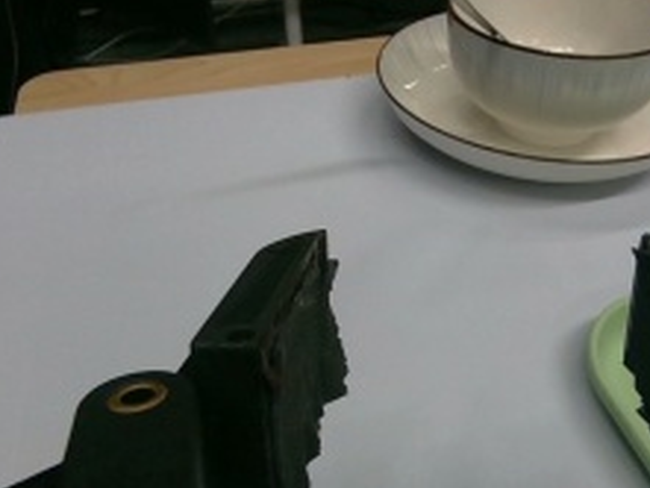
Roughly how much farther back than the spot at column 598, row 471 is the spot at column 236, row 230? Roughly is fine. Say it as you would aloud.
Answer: four inches
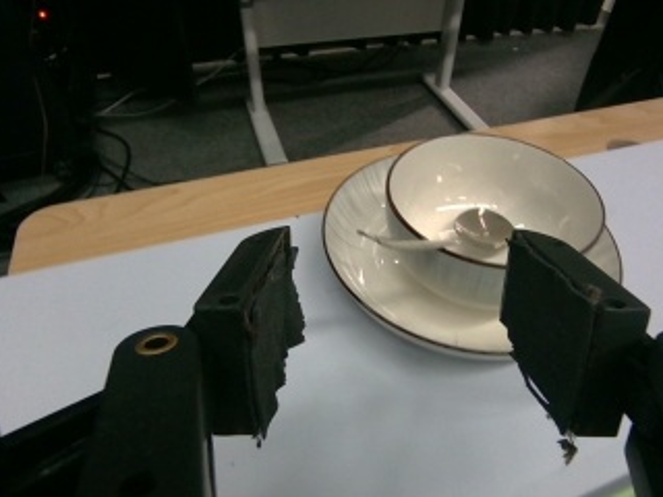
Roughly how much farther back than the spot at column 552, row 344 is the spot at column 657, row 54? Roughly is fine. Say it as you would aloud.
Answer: forty-five inches
